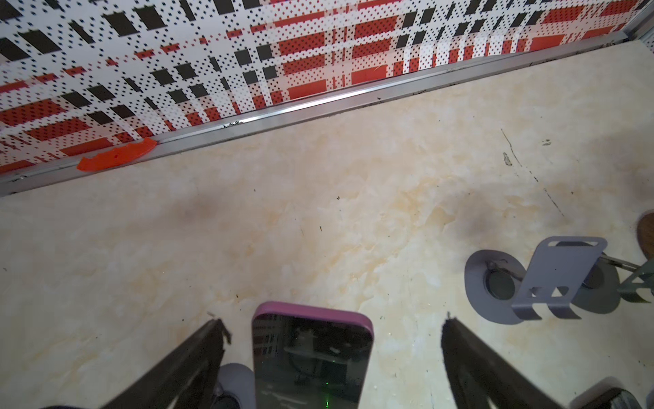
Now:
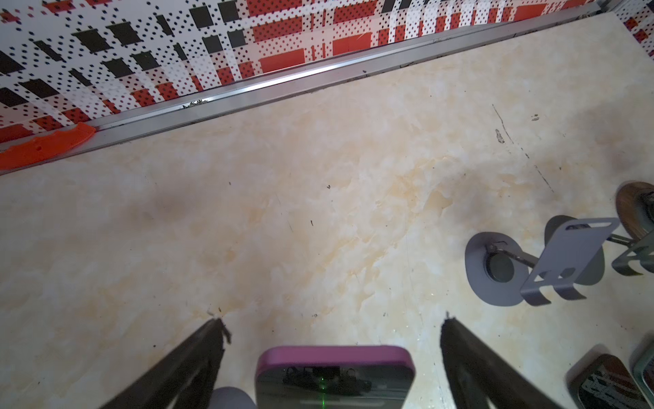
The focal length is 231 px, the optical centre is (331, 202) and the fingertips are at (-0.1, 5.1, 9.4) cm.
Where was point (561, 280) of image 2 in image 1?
[555, 299]
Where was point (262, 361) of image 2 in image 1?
[257, 311]
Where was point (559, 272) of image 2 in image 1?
[552, 290]
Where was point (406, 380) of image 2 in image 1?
[366, 344]
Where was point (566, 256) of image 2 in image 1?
[557, 273]
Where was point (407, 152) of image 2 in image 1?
[412, 171]
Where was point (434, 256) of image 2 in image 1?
[433, 268]
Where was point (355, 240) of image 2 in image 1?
[359, 246]
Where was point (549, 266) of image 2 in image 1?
[539, 281]
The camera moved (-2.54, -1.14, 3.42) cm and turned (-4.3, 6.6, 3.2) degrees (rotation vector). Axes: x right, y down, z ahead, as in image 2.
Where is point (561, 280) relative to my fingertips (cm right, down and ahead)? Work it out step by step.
Match in image 1: (555, 299)
Lens distortion: small
Corrected for the turn = (555, 299) rotated by (4.3, -6.6, -3.2) degrees = (508, 261)
Shift in x = 508 - 561 = -53 px
Pixels from centre = 508 - 331 = 177 px
Depth = (focal length * move right - pixels from centre * move ahead) / shift = (231 * (-2.54) - 177 * 3.42) / (-53) = (-586.74 - 605.34) / (-53) = -1192.08 / (-53) = 22.5 cm
Right of the camera ≈ 22.4 cm
Down from the camera ≈ 7.2 cm
From the fingertips = (right, down, depth) - fingertips = (22.4, 7.2, 22.5) - (-0.1, 5.1, 9.4) = (22.5, 2.1, 13.1) cm
Would closing now pinch that exact spot? no
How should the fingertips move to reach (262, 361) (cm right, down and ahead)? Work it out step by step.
Match in image 1: (257, 311)
Lens distortion: small
Corrected for the turn = (257, 311) rotated by (4.3, -6.6, -3.2) degrees = (235, 299)
Shift in y = 299 - 361 = -62 px
Pixels from centre = 299 - 202 = 97 px
Depth = (focal length * move down - pixels from centre * move ahead) / shift = (231 * (-1.14) - 97 * 3.42) / (-62) = (-263.34 - 331.74) / (-62) = -595.08 / (-62) = 9.6 cm
Right of the camera ≈ -2.9 cm
Down from the camera ≈ 6.2 cm
From the fingertips = (right, down, depth) - fingertips = (-2.9, 6.2, 9.6) - (-0.1, 5.1, 9.4) = (-2.8, 1.1, 0.2) cm
Would closing now pinch that exact spot? maybe
